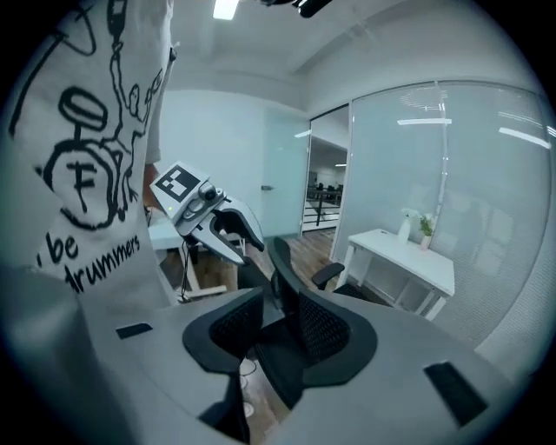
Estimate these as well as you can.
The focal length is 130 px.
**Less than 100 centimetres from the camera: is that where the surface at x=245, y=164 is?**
no

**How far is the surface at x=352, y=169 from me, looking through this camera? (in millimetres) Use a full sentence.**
The z-distance from the camera to the surface at x=352, y=169 is 1392 millimetres.

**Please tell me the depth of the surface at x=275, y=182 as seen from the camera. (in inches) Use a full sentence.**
The surface at x=275, y=182 lies at roughly 77.4 inches from the camera.

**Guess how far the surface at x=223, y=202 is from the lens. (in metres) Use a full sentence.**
The camera sees the surface at x=223, y=202 at a depth of 0.223 metres.

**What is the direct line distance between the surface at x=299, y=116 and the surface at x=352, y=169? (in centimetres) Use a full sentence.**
The distance separating the surface at x=299, y=116 and the surface at x=352, y=169 is roughly 125.6 centimetres.

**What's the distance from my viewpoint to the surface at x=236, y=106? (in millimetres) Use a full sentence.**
The surface at x=236, y=106 lies at roughly 1399 millimetres from the camera.

